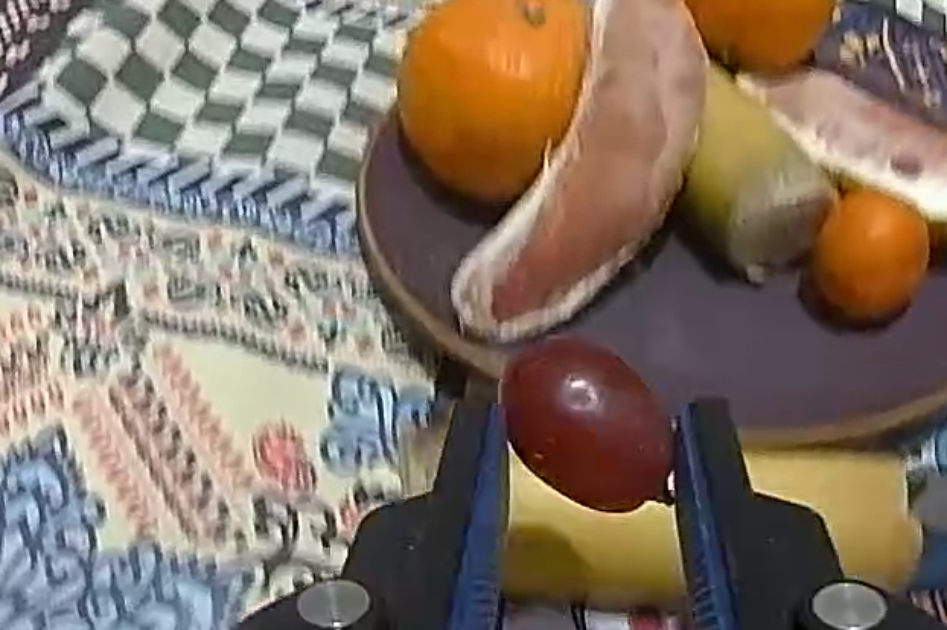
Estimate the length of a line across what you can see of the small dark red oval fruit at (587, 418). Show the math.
Real size: about 2.5 cm
Endpoints: (561, 336), (617, 513)
Apparent size = sqrt((617 - 561)^2 + (513 - 336)^2) = 186 px
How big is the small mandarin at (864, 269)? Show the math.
Real size: about 3.5 cm
Endpoints: (843, 323), (893, 199)
Apparent size = sqrt((893 - 843)^2 + (323 - 199)^2) = 134 px
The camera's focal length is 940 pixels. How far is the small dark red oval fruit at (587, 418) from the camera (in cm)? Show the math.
Depth = focal length * real size / apparent size = 940 * 2.5 / 186 = 12.6 cm
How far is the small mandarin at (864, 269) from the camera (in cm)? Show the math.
Depth = focal length * real size / apparent size = 940 * 3.5 / 134 = 24.6 cm
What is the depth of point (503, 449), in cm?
11.1
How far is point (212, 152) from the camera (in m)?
0.257
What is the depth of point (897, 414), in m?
0.200
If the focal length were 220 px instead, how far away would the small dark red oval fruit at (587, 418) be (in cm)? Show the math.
Depth = focal length * real size / apparent size = 220 * 2.5 / 186 = 3.0 cm
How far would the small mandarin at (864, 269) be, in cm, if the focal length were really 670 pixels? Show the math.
Depth = focal length * real size / apparent size = 670 * 3.5 / 134 = 17.5 cm
